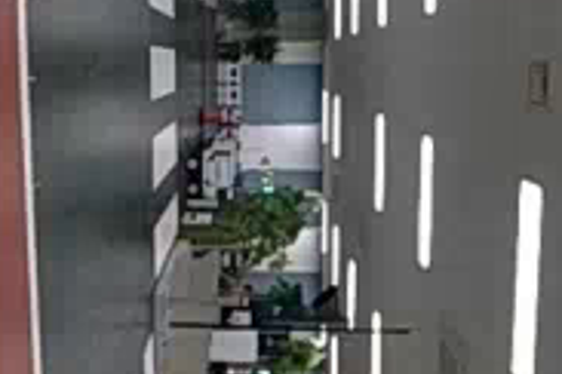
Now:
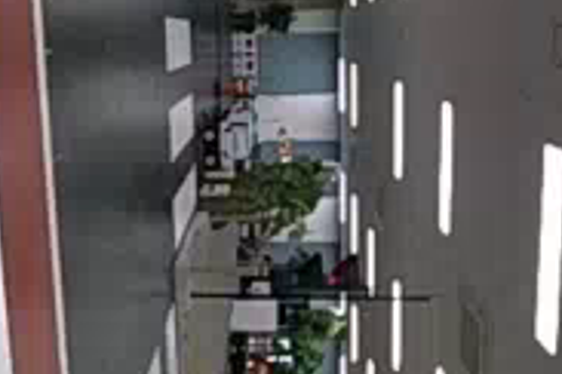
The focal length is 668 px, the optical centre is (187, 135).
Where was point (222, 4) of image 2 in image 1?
[208, 34]
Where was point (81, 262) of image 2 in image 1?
[59, 289]
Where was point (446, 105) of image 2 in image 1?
[427, 139]
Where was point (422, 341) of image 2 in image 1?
out of view
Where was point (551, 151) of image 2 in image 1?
[527, 187]
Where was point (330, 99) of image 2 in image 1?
[313, 130]
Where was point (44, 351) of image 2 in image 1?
out of view
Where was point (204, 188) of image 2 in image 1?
[186, 216]
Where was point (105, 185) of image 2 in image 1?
[86, 212]
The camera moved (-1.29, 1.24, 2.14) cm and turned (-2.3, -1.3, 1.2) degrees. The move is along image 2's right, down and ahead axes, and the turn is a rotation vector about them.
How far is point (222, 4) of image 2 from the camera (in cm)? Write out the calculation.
In image 1: (208, 34)
Lens distortion: small
Without the rotation = (208, 34) rotated by (2.3, 1.3, -1.2) degrees = (221, 6)
Shift in y = 6 − 4 = 2 px, too small to triangulate
Depth by eye ≈ 1137.0 cm
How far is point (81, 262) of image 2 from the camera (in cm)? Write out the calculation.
In image 1: (59, 289)
Lens distortion: small
Without the rotation = (59, 289) rotated by (2.3, 1.3, -1.2) degrees = (79, 263)
Shift in x = 79 − 81 = -2 px, too small to triangulate
Depth by eye ≈ 366.0 cm
